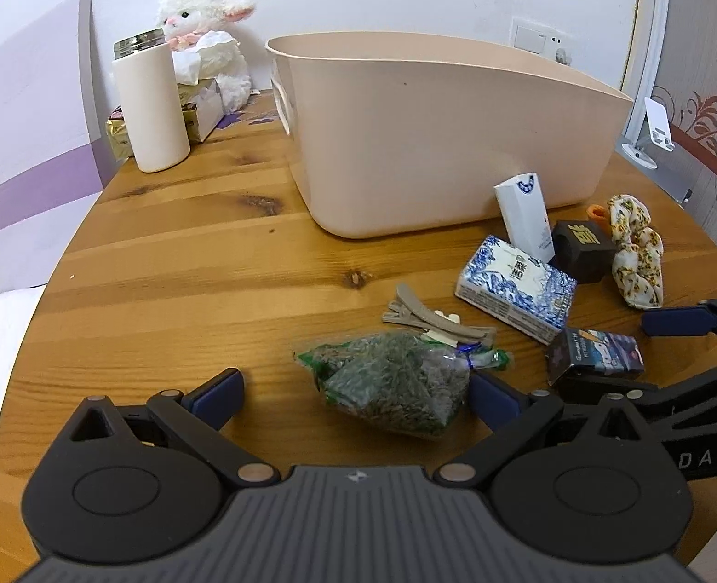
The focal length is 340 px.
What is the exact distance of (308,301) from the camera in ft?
0.627

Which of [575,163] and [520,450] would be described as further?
[575,163]

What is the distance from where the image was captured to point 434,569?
0.036m

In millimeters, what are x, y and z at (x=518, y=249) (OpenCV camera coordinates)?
(97, -26, 192)

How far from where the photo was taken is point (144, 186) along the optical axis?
292mm

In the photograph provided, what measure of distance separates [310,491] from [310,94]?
16.3 cm

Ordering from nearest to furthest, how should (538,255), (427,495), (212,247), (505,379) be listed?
1. (427,495)
2. (505,379)
3. (538,255)
4. (212,247)

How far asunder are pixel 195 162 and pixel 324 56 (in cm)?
17.5

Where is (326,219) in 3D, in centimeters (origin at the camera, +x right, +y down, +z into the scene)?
(-2.0, -4.5, 21.0)

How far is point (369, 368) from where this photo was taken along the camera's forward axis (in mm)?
127

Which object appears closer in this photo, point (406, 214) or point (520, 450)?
point (520, 450)

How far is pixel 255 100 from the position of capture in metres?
0.477

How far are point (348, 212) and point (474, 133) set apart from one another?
0.088 m

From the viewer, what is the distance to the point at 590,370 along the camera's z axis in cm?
13.4

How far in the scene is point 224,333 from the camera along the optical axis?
0.174 metres

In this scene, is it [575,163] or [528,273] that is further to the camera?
[575,163]

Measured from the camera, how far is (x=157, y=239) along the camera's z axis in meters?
0.230

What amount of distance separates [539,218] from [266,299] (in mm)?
179

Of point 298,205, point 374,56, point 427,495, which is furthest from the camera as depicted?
point 374,56

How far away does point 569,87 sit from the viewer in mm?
155

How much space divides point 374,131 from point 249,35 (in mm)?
495

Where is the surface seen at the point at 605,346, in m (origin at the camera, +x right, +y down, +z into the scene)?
(0.128, 0.028, 0.142)

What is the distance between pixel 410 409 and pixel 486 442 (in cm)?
5.0
